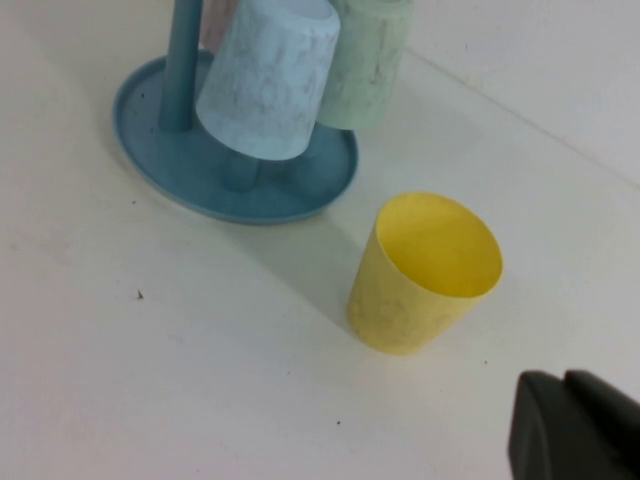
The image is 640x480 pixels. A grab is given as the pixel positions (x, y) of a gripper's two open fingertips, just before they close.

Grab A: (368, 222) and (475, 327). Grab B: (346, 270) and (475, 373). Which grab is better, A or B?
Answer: A

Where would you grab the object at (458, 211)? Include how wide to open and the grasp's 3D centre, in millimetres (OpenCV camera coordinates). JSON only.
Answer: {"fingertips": [[357, 230], [483, 316]], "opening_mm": 90, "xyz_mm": [60, 12, 363]}

